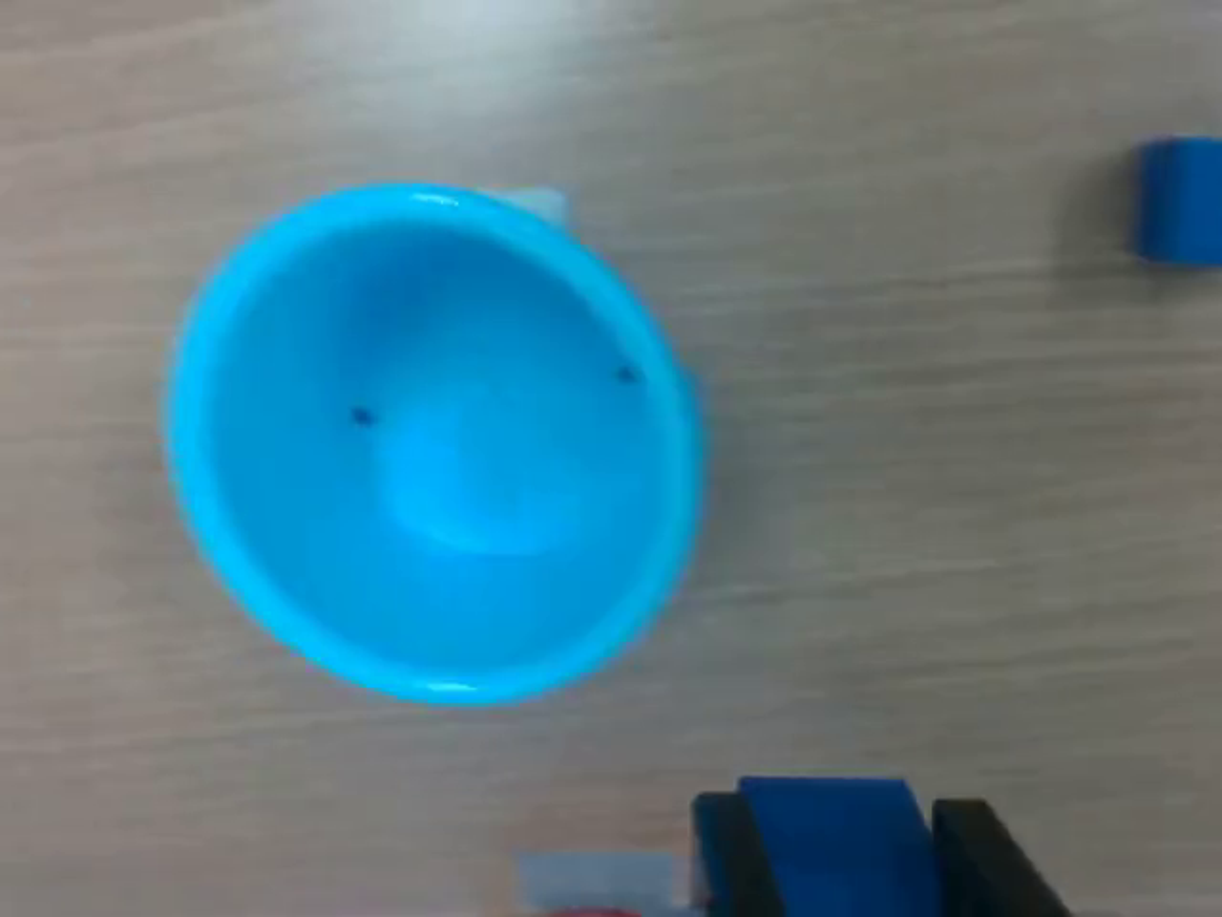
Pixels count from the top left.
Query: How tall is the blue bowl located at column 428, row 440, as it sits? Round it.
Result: 3 in
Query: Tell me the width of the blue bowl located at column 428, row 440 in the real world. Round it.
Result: 4 in
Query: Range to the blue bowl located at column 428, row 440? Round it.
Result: 11 in
